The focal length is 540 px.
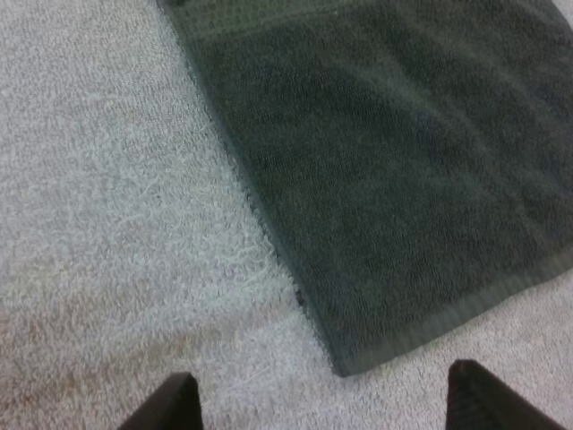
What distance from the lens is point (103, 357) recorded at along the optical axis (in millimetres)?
223

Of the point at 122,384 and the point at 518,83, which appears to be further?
the point at 518,83

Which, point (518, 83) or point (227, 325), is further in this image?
point (518, 83)

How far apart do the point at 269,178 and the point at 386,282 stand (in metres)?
0.077

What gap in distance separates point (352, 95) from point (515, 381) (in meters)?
0.170

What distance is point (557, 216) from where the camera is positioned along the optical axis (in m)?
0.316

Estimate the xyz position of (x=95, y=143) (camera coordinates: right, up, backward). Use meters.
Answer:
(-0.091, 0.036, -0.246)

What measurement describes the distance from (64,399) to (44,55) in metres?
0.150

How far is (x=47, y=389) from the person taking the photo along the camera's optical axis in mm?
213

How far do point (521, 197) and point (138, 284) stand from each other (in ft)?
0.699

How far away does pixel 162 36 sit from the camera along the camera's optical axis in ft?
0.876

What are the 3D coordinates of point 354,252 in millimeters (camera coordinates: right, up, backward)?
(28, -14, -269)

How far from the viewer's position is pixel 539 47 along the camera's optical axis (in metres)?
0.347

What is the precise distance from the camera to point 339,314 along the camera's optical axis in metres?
0.258

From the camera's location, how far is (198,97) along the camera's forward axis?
0.876ft

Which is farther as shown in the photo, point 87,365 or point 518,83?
point 518,83

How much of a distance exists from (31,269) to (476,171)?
228 millimetres

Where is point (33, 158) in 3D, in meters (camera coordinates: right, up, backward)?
(-0.114, 0.029, -0.236)

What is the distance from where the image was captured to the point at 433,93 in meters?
0.309

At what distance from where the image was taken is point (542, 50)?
34.7cm

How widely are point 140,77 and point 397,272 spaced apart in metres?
0.156
